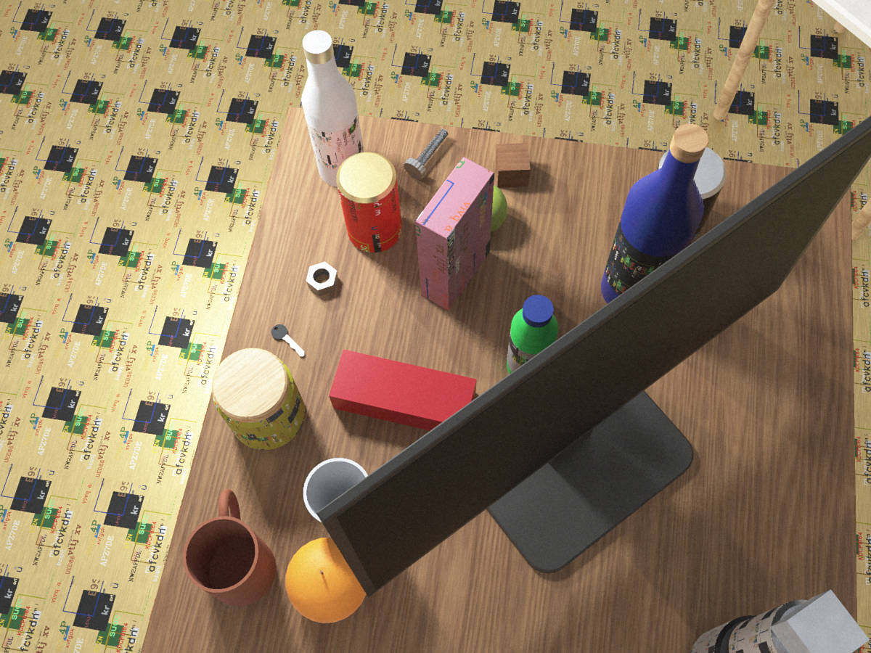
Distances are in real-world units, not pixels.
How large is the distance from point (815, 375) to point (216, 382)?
0.655 metres

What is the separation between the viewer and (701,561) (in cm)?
98.3

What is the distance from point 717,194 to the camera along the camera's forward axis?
3.429 ft

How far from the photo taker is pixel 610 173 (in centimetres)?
117.6

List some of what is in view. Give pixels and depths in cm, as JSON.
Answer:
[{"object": "bottle", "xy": [657, 215], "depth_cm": 91.0}, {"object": "block", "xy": [398, 390], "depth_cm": 102.2}]

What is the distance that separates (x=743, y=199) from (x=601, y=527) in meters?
0.449

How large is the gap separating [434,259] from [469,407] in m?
0.412

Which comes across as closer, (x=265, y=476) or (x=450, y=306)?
(x=265, y=476)

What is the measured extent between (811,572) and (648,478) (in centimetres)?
18.7

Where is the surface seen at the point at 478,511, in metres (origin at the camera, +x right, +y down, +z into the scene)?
(0.041, 0.175, 0.897)

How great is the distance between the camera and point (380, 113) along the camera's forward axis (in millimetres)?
2089

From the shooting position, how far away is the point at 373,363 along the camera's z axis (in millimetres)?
1035

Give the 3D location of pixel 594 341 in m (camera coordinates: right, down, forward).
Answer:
(0.111, 0.010, 0.664)

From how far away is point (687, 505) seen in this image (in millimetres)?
1007

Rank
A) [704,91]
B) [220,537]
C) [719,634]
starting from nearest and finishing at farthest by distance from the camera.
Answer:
[719,634] < [220,537] < [704,91]

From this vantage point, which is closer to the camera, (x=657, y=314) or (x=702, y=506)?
(x=657, y=314)

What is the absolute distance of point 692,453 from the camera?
102.1cm

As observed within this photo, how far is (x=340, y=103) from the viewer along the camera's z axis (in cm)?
104.1
